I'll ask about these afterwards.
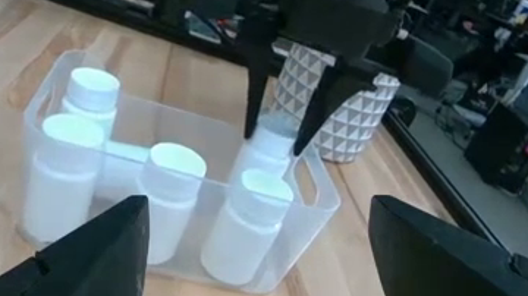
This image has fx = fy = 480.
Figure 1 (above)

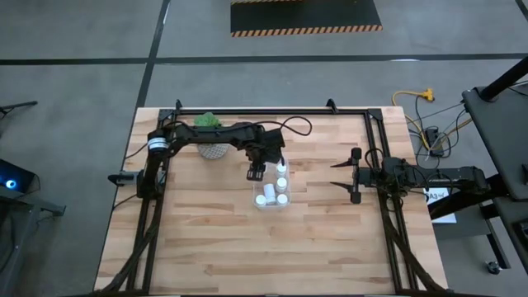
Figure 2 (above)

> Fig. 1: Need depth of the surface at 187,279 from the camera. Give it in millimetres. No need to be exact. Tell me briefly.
309 mm or so.
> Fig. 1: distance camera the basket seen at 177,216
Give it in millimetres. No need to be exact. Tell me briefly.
I'd estimate 276 mm.
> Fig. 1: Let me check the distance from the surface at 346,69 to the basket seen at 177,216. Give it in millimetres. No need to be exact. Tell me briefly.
Around 153 mm, point to point.
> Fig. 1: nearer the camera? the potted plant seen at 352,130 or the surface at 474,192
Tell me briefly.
The potted plant seen at 352,130 is nearer.
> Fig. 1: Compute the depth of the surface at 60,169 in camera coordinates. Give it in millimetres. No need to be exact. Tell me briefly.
Its depth is about 254 mm.
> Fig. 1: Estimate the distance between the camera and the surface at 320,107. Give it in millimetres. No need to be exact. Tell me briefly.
That's 350 mm.
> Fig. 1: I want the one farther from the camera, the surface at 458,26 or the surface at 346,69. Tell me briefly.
The surface at 458,26 is farther.
